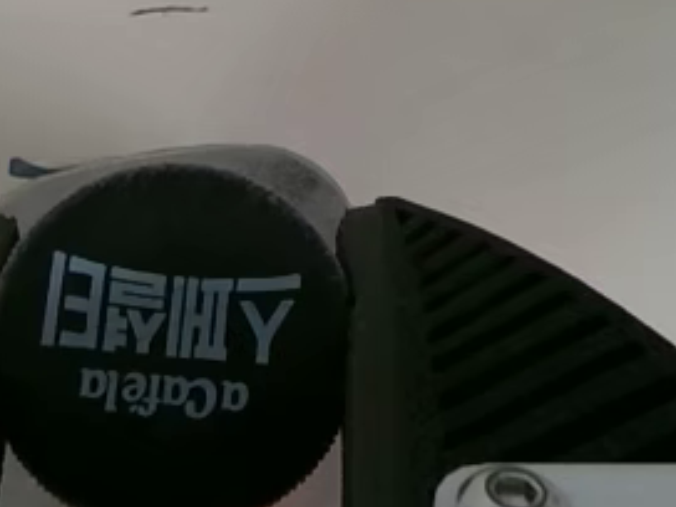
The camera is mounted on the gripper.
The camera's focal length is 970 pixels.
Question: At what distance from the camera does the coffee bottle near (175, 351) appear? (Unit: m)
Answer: 0.105 m

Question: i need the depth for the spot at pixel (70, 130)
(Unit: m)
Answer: 0.285 m

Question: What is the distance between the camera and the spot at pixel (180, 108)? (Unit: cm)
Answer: 29.2 cm

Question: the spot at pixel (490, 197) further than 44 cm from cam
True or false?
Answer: false

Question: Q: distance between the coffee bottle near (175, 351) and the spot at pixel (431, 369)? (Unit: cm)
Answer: 2.8 cm

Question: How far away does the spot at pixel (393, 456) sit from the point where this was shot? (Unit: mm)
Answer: 85 mm

